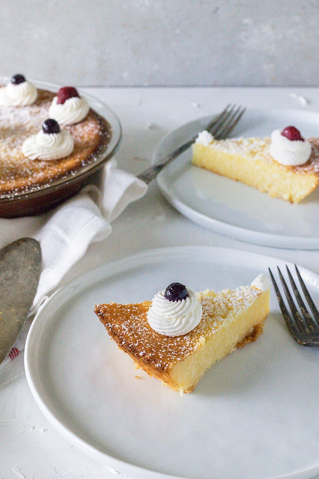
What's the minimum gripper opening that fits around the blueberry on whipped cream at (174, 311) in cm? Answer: 3 cm.
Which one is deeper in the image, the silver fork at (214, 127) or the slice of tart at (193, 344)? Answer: The silver fork.
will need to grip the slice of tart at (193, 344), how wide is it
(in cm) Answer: 6 cm.
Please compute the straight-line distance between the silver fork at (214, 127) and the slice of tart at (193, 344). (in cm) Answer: 33 cm.
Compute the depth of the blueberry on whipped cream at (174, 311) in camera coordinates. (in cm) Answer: 49 cm.
